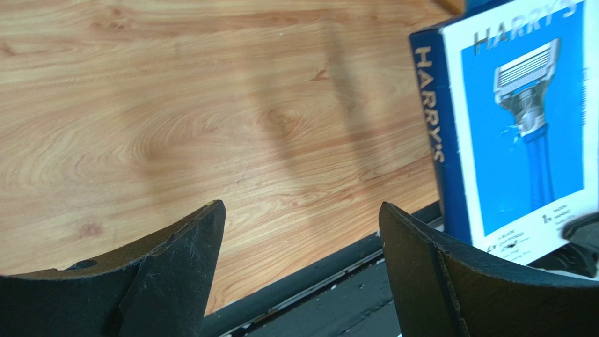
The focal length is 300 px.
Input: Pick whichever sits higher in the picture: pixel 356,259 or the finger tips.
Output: The finger tips are higher in the picture.
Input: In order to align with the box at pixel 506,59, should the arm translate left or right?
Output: Right, judging by the image.
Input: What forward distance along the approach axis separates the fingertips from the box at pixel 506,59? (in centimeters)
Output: 8.6 centimeters or so.
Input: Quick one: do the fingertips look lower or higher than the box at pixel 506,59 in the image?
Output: In the image, the fingertips appear lower than the box at pixel 506,59.
